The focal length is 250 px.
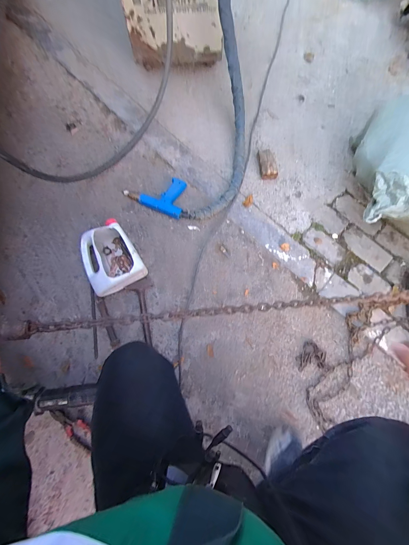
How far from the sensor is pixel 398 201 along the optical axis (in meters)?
0.752

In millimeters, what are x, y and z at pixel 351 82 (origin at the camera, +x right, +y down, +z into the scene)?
(694, -898, 1194)

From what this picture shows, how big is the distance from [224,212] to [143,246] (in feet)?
1.101

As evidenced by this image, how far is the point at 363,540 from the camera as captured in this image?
0.340 m

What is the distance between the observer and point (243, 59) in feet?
4.076

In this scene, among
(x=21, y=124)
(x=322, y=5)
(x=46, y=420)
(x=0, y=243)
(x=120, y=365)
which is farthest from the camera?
(x=322, y=5)

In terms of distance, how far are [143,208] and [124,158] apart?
0.249 metres

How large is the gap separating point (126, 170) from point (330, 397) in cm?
111.0

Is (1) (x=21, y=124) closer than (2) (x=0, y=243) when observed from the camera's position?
No

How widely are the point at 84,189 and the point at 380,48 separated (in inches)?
63.46

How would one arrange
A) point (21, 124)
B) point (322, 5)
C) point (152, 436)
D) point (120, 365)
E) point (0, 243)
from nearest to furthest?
point (152, 436)
point (120, 365)
point (0, 243)
point (21, 124)
point (322, 5)

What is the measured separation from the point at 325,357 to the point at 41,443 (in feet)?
2.964

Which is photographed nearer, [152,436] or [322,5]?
[152,436]

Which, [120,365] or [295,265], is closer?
[120,365]

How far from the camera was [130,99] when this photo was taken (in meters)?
1.152

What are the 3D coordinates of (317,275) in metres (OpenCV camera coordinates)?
(0.407, 0.009, 0.913)

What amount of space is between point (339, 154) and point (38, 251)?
126.6 centimetres

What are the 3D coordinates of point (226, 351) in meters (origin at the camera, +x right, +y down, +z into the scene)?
(0.073, 0.261, 0.828)

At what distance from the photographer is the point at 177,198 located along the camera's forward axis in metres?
0.982

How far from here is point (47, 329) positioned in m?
0.445

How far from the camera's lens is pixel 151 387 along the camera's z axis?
504mm

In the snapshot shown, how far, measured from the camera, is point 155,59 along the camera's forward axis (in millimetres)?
1075

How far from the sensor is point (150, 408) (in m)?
0.482
